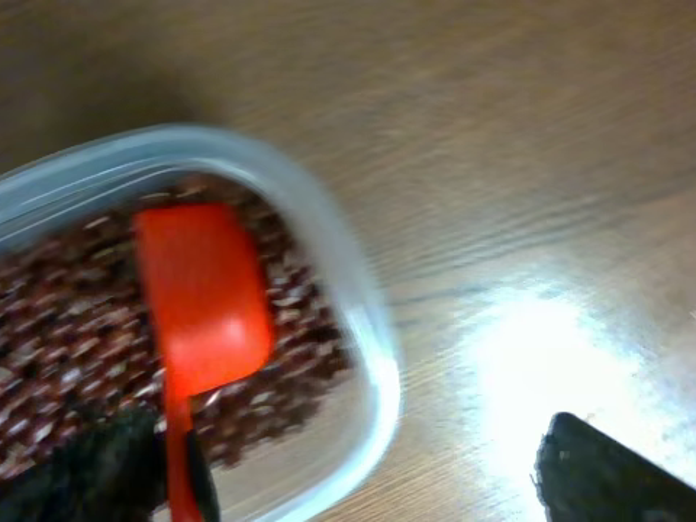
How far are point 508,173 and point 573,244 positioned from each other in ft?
0.154

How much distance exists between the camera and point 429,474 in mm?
230

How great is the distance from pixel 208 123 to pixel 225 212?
55 mm

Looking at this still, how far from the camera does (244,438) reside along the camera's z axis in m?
0.160

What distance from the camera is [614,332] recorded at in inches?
8.89

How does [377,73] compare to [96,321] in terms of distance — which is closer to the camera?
[96,321]

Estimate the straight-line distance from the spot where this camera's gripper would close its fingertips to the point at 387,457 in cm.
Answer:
14.4

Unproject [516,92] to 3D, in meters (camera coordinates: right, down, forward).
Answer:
(0.070, -0.070, 0.193)

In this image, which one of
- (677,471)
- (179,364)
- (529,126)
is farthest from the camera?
(677,471)

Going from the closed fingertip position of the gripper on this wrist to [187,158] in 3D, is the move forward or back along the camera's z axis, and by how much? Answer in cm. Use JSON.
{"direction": "forward", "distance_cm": 2.1}

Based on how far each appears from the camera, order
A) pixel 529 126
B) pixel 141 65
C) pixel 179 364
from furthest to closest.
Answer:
pixel 529 126
pixel 141 65
pixel 179 364

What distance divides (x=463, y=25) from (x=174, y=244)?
139 millimetres

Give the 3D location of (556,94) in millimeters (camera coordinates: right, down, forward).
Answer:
(88, -70, 195)

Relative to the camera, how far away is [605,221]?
0.694ft

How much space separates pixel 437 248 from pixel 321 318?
7.1 centimetres

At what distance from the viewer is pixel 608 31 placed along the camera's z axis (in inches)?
7.56

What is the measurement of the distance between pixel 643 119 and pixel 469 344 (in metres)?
0.126

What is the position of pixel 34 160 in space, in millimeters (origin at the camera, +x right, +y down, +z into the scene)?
(-116, -37, 175)

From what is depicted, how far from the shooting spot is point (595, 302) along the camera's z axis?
0.724ft

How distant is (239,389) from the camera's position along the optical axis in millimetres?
154

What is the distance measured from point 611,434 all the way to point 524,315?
0.087 meters

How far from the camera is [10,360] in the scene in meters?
0.141

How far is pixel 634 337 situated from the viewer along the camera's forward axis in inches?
8.98

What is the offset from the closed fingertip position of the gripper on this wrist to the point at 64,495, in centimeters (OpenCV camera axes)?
(-4.0, -0.3, -3.0)

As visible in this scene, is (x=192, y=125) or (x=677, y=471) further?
(x=677, y=471)

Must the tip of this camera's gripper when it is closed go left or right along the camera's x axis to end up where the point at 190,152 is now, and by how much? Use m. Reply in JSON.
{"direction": "left", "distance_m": 0.040}

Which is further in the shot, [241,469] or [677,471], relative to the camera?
[677,471]
